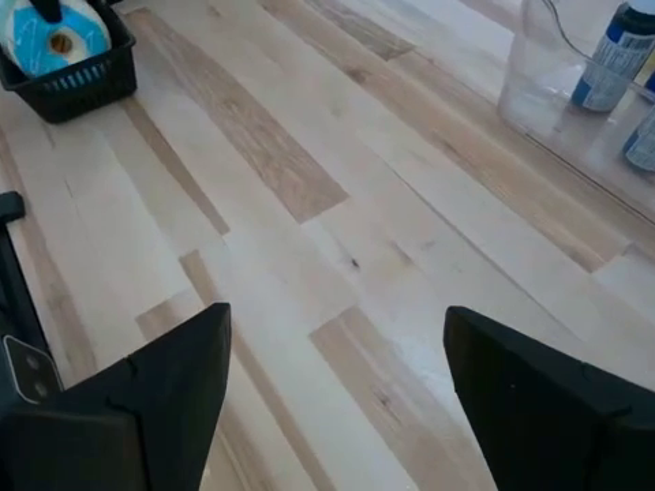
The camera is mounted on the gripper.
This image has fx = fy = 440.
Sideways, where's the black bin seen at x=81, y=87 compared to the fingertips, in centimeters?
Roughly 20.2 cm left for the black bin seen at x=81, y=87.
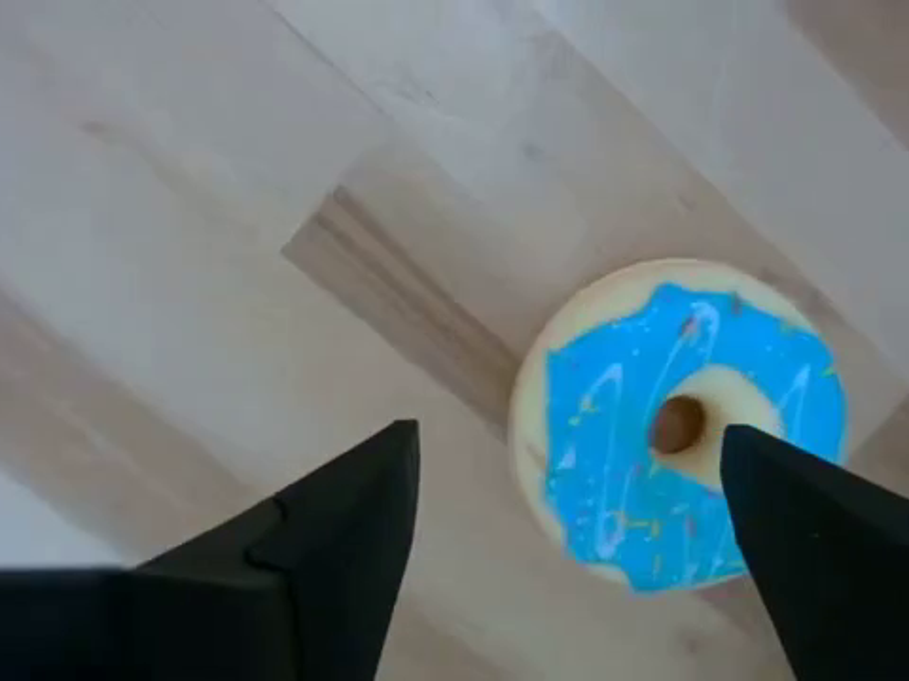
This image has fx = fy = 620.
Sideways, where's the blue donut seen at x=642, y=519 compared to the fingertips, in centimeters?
Roughly 2.0 cm right for the blue donut seen at x=642, y=519.
